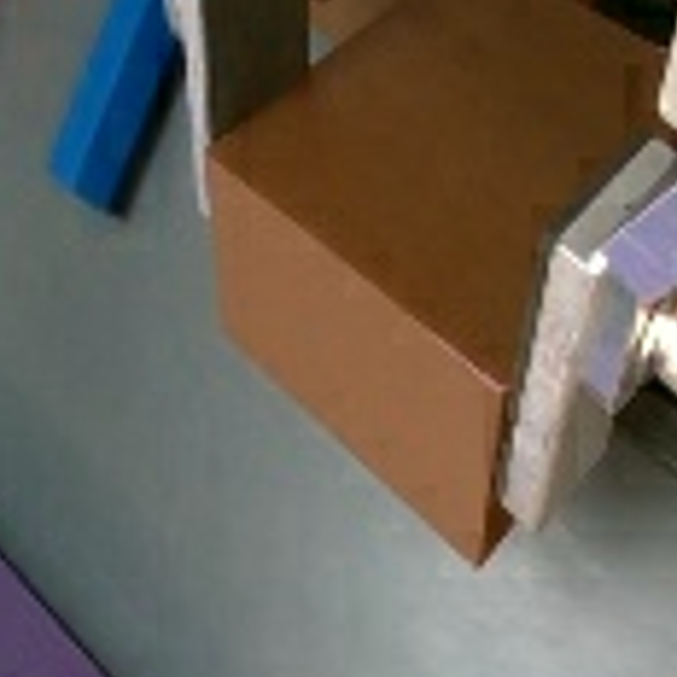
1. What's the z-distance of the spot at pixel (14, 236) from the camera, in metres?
0.302
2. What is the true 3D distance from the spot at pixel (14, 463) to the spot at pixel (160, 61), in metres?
0.105
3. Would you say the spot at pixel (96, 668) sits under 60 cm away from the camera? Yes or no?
yes
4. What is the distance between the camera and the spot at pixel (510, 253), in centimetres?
15.0
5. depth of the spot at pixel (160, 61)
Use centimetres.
27.2
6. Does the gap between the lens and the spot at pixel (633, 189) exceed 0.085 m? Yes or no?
yes
